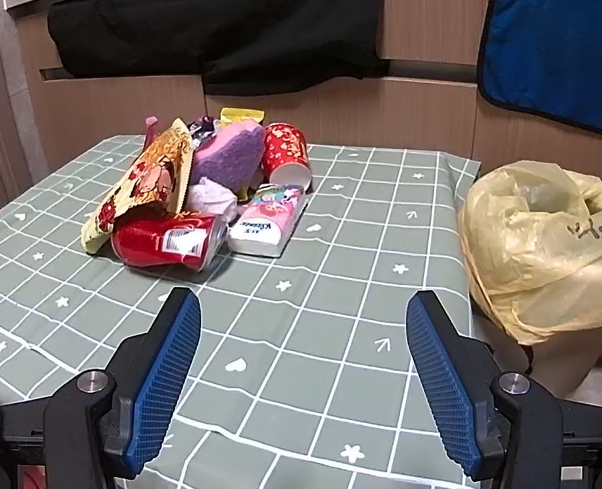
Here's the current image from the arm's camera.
Find the distance between the point at (303, 56) and the camera. Give it in cm. Tell me briefly.
=> It's about 56.1 cm away.
Depth reading at the point at (27, 252) in cm? Tell me briefly.
=> Its depth is about 42.2 cm.
If you measured from the camera, would the point at (551, 446) or the point at (217, 288) be closer? Tell me briefly.
=> The point at (551, 446) is closer.
Camera-to-point at (215, 210) range in cm? Tell me briefly.
=> It's 44.9 cm away.
Does the point at (365, 354) appear deeper in the image than the point at (482, 372)?
=> yes
